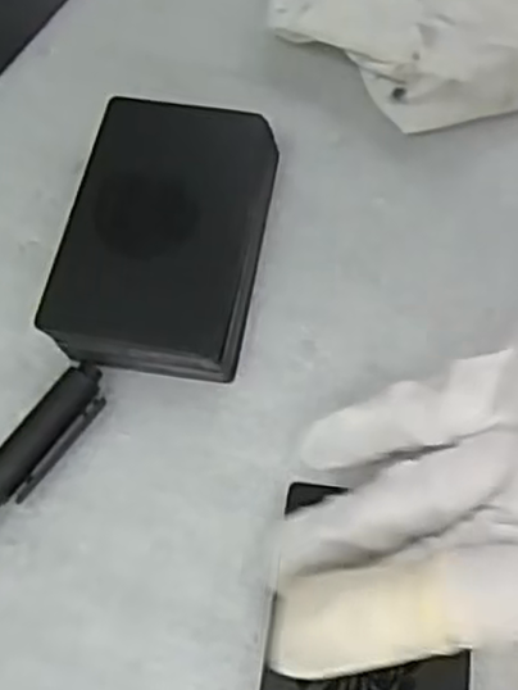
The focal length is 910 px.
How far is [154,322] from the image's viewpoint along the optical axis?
0.275 metres

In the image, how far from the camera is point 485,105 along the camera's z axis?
0.985 feet

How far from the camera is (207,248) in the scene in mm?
282

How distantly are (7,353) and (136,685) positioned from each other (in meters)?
0.105

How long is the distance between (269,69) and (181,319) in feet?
0.359

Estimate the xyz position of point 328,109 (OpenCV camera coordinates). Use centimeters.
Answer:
(2.5, -8.4, 31.8)

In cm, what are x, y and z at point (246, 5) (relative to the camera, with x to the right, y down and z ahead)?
(-0.5, -13.0, 33.4)

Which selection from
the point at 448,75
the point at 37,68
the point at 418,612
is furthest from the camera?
the point at 37,68

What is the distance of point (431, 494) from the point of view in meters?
0.250

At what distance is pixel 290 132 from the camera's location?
0.316 meters

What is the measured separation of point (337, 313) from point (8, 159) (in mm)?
130

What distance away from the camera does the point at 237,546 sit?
26.8 centimetres

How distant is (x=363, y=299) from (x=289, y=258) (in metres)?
0.028

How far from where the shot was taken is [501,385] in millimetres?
251

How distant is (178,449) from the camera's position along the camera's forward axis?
0.914 ft

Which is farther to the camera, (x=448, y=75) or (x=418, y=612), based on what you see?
(x=448, y=75)

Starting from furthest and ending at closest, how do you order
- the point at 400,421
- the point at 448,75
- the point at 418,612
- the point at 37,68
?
the point at 37,68 → the point at 448,75 → the point at 400,421 → the point at 418,612

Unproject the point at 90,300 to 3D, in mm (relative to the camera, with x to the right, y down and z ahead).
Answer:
(-51, -14, 276)

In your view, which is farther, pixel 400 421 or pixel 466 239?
pixel 466 239

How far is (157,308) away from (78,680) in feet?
0.333

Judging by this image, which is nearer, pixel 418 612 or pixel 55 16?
pixel 418 612

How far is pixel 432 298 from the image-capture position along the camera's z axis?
28.9 centimetres

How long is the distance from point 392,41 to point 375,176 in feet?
0.154
